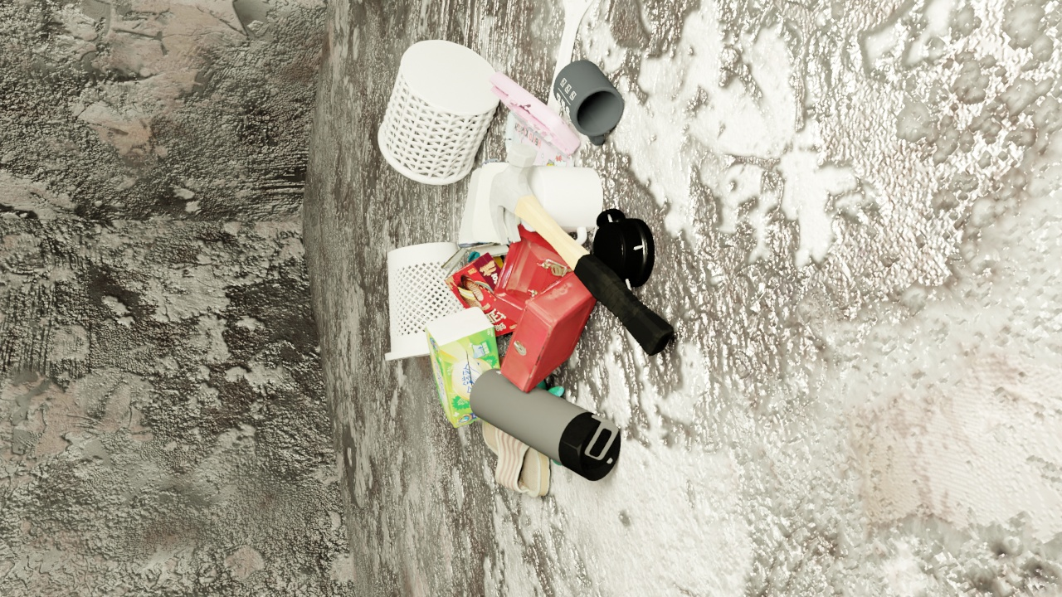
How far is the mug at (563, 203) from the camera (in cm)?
106.6
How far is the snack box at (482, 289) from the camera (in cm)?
131.4
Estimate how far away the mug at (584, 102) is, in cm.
102.0
